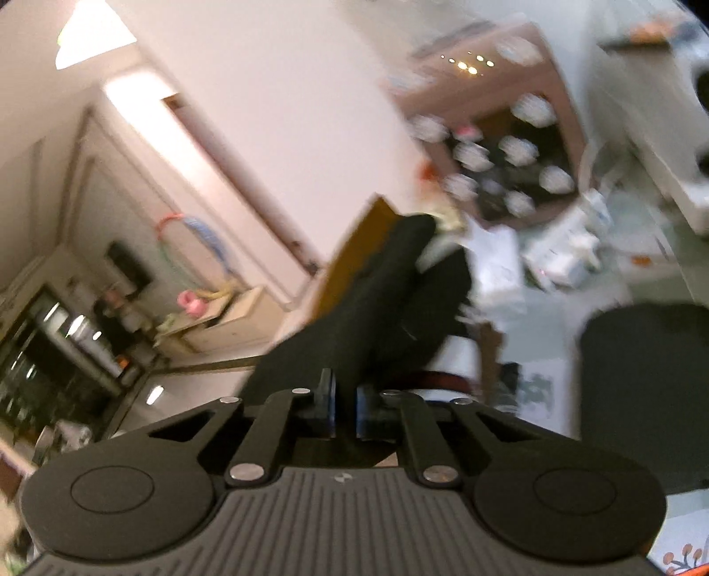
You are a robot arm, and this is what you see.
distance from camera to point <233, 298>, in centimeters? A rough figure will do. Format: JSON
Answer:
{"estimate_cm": 282}
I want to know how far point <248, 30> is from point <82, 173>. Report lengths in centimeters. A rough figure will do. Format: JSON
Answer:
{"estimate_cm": 310}
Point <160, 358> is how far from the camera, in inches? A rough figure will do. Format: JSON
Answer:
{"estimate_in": 159}
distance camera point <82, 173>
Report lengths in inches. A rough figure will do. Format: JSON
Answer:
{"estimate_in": 93}
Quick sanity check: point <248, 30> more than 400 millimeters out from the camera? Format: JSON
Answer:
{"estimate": true}
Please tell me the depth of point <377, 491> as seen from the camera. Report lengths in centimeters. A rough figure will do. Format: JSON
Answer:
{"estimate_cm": 5}
